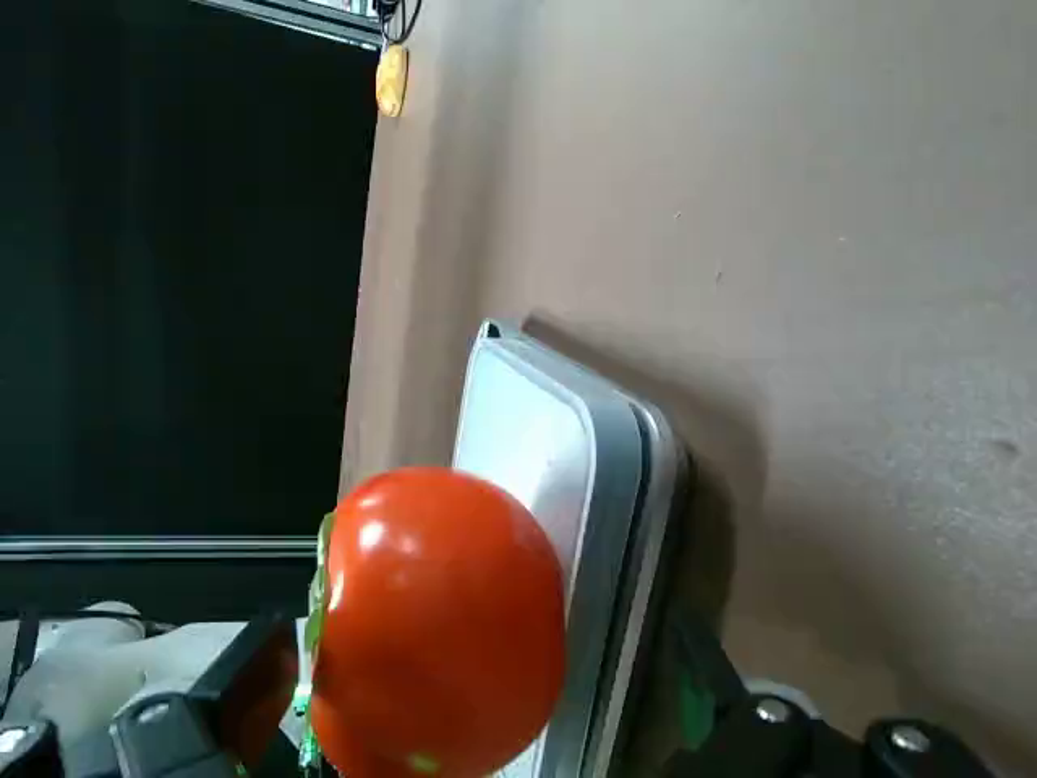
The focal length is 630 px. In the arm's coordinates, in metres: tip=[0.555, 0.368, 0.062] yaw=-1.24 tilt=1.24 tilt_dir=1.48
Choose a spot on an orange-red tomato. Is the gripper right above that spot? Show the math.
Orange-red tomato: at (441, 668)
Going straight down, the gripper lands at: (486, 611)
Gap right in the picture ≈ 0.012 m (measured parallel to the ground, though from here the point appears left of the landing spot)
Gap up in the picture ≈ -0.011 m
Picture right, in the arm's axes = (cos(yaw), sin(yaw)) = (cos(-1.24), sin(-1.24)) = (0.325, -0.946)
Picture up, in the arm's axes = (-sin(yaw), cos(yaw)) = (0.946, 0.325)
Move = gap right · picture right + gap up · picture up = 0.012 · (0.325, -0.946) + (-0.011) · (0.946, 0.325) = (-0.007, -0.015) m
Goal = tip + move = (0.555, 0.368) + (-0.007, -0.015) = (0.548, 0.353) m
Length of the move = √((-0.007)² + (-0.015)²) = 0.017 m
Lined up (within 0.02 m)? 0.017 < 0.02, so yes
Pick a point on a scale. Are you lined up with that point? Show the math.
Scale: at (588, 454)
Going straight down, the gripper lands at: (486, 611)
Gap right in the picture ≈ 0.006 m
Gap up in the picture ≈ 0.040 m
Picture right, in the arm's axes = (cos(yaw), sin(yaw)) = (cos(-1.24), sin(-1.24)) = (0.325, -0.946)
Picture up, in the arm's axes = (-sin(yaw), cos(yaw)) = (0.946, 0.325)
Move = gap right · picture right + gap up · picture up = 0.006 · (0.325, -0.946) + 0.040 · (0.946, 0.325) = (0.040, 0.007) m
Goal = tip + move = (0.555, 0.368) + (0.040, 0.007) = (0.595, 0.375) m
Length of the move = √(0.040² + 0.007²) = 0.041 m
Lined up (within 0.02 m)? 0.041 ≥ 0.02, so no
